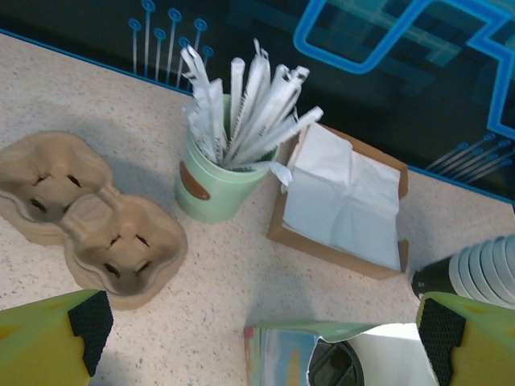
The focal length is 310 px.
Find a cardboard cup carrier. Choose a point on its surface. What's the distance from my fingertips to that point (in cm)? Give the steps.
Where the fingertips would meet: at (261, 307), depth ≈ 9.3 cm
Cardboard cup carrier: at (89, 217), depth ≈ 32.0 cm
Ahead = object depth − fingertip depth = 32.0 − 9.3 = 22.7 cm
Right of the fingertips ≈ -17.4 cm
Down from the fingertips ≈ -0.9 cm
Distance = √(ahead² + right² + down²) = √(22.7² + (-17.4)² + (-0.9)²) = 28.6 cm
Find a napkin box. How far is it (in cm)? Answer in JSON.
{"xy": [342, 201], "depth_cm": 49.6}
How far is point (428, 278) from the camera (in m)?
0.48
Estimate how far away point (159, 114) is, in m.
0.51
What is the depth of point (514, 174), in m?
0.65
